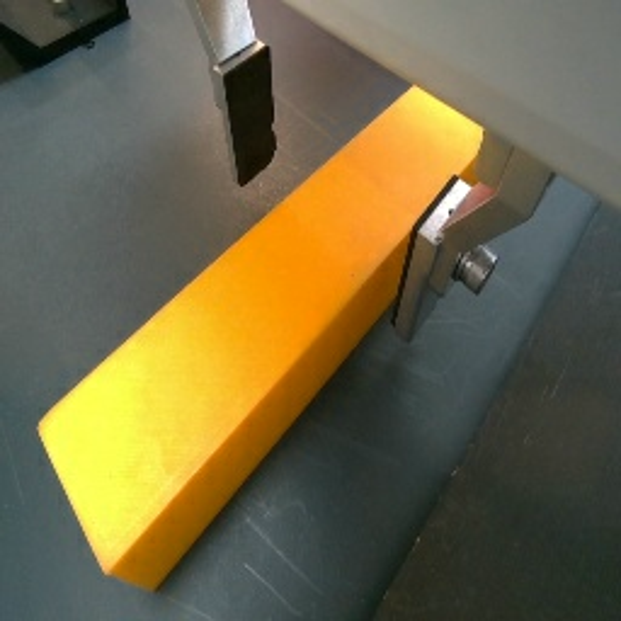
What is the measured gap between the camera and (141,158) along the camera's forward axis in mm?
191

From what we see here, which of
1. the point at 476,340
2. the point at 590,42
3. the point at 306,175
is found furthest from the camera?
the point at 306,175

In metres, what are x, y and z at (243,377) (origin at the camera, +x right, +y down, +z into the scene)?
(-0.016, 0.014, 0.104)

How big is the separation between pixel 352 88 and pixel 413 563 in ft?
0.621

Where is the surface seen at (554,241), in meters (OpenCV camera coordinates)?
(0.118, -0.024, 0.177)

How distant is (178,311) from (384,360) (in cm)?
7.9

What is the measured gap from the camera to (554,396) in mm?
120

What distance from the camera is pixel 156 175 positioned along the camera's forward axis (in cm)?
18.6

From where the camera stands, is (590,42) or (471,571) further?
(471,571)

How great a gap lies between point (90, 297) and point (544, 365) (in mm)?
175

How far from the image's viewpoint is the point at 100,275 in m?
0.161

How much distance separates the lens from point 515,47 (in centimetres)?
4.8

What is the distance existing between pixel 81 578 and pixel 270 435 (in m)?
0.066

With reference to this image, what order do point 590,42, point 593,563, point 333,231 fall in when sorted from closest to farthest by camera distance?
point 590,42, point 593,563, point 333,231

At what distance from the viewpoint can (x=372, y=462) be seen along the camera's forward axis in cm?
13.2

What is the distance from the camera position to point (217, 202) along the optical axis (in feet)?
0.590

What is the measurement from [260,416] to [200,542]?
4.2 centimetres

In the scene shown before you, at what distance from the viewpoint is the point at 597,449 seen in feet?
0.330

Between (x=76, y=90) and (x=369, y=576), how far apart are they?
0.235 metres

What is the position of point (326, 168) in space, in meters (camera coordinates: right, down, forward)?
(0.008, -0.039, 0.139)

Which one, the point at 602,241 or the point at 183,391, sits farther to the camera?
the point at 602,241

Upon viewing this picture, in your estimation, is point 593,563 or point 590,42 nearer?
point 590,42

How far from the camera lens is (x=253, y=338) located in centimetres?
10.9
